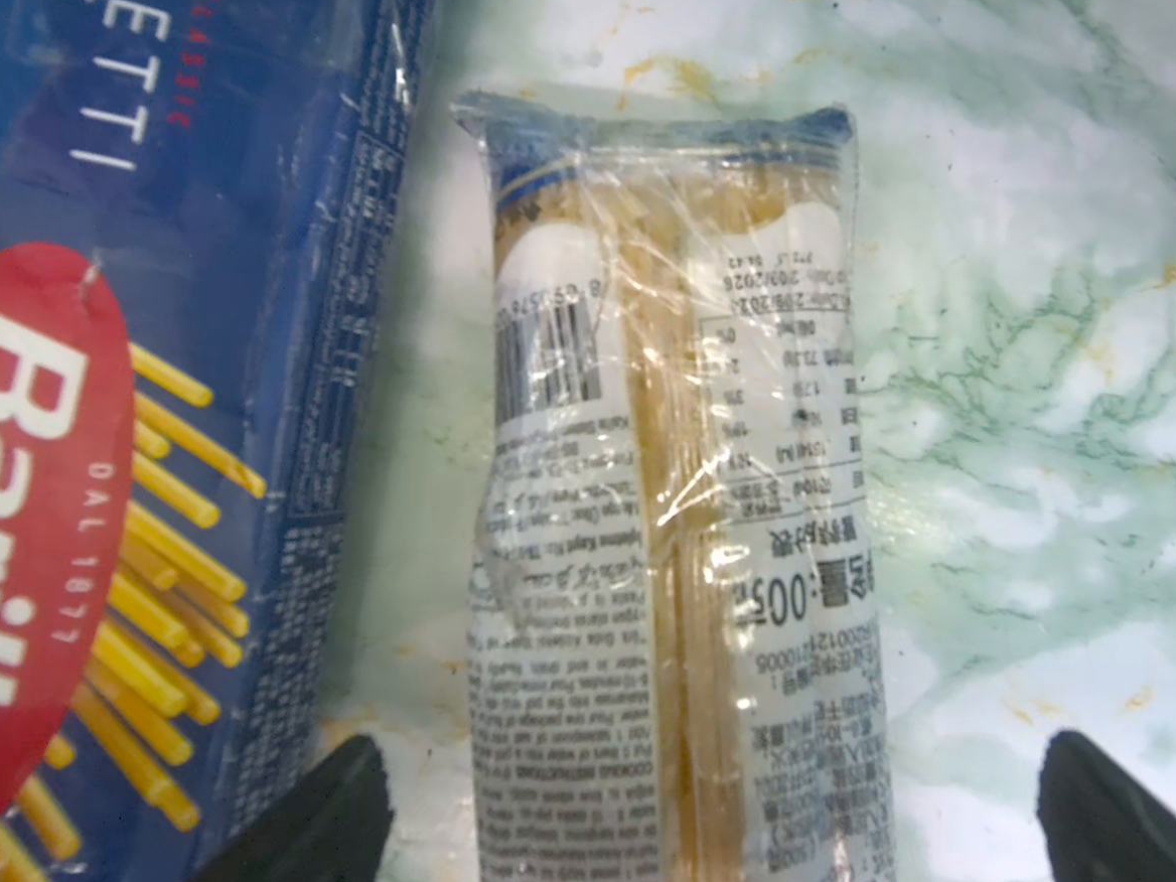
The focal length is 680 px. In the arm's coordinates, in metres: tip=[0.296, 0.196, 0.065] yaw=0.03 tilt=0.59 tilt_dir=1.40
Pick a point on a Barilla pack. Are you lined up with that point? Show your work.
Barilla pack: at (49, 664)
Where the gripper would land: (675, 726)
Error right in the image ≈ -0.095 m
Error up in the image ≈ 0.012 m
Image right, in the arm's axes = (cos(yaw), sin(yaw)) = (cos(0.03), sin(0.03)) = (1.000, 0.030)
Image up, in the arm's axes = (-sin(yaw), cos(yaw)) = (-0.030, 1.000)
Move = error right * image right + error up * image up = -0.095 * (1.000, 0.030) + 0.012 * (-0.030, 1.000) = (-0.095, 0.009) m
New position = tip + move = (0.296, 0.196) + (-0.095, 0.009) = (0.201, 0.205) m
Distance to move = sqrt((-0.095)^2 + 0.009^2) = 0.095 m
Lined up (within 0.02 m)? 0.095 >= 0.02, so no
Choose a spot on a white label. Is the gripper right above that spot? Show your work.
White label: at (560, 588)
Where the gripper would land: (675, 726)
Error right in the image ≈ -0.019 m
Error up in the image ≈ 0.021 m
Image right, in the arm's axes = (cos(yaw), sin(yaw)) = (cos(0.03), sin(0.03)) = (1.000, 0.030)
Image up, in the arm's axes = (-sin(yaw), cos(yaw)) = (-0.030, 1.000)
Move = error right * image right + error up * image up = -0.019 * (1.000, 0.030) + 0.021 * (-0.030, 1.000) = (-0.020, 0.020) m
New position = tip + move = (0.296, 0.196) + (-0.020, 0.020) = (0.276, 0.216) m
Distance to move = sqrt((-0.020)^2 + 0.020^2) = 0.028 m
Lined up (within 0.02 m)? 0.028 >= 0.02, so no
